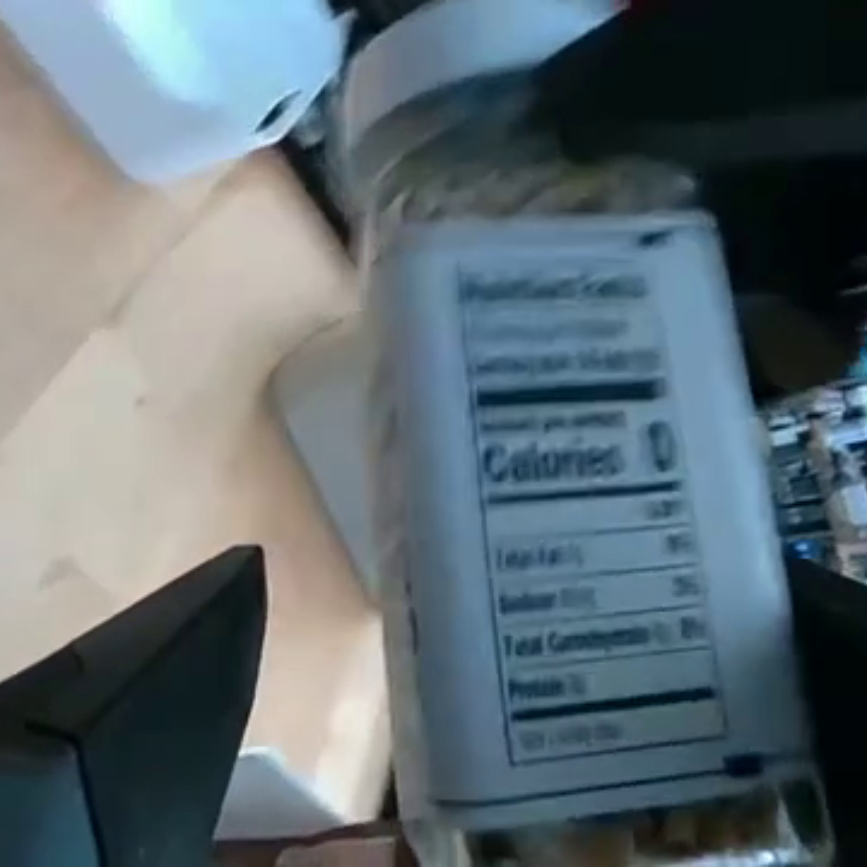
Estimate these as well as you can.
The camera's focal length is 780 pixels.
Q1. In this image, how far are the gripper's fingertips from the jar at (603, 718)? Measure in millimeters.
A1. 32 mm.

